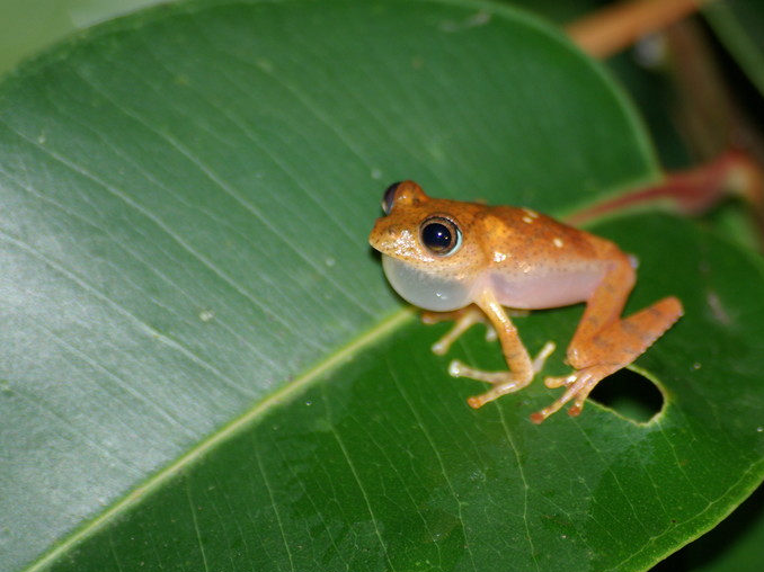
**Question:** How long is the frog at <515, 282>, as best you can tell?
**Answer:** Roughly 23 mm.

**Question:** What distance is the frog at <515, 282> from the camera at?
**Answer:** I'd estimate 90 mm.

